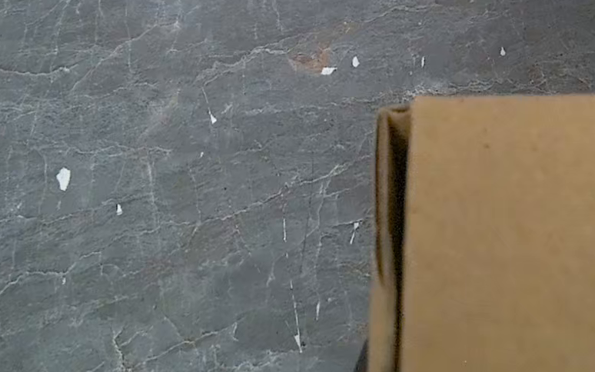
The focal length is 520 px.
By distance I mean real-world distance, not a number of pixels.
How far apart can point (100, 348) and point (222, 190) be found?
71 mm

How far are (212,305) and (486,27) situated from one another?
16.9cm

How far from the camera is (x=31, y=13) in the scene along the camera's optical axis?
314 mm

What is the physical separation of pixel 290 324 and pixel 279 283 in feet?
0.053

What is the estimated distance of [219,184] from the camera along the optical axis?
252 mm

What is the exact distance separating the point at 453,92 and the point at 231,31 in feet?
0.394

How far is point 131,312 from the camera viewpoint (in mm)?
247

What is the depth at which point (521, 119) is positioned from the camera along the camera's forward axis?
2.59 inches

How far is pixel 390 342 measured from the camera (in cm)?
7.3

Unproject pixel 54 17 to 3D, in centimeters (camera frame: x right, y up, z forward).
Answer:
(-12.9, 8.9, 30.9)

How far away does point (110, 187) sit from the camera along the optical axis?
0.267 meters

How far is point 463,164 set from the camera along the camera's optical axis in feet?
0.214

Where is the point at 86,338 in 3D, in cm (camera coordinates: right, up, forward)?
(-8.0, -5.3, 24.9)

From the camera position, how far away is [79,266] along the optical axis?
26.0 centimetres

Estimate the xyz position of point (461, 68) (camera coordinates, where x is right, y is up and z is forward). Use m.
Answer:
(0.078, 0.052, 0.234)

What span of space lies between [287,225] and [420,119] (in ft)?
0.557

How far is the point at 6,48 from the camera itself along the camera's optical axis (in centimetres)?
31.1

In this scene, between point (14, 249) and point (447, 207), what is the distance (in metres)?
0.249

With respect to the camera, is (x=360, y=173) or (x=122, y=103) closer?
(x=360, y=173)
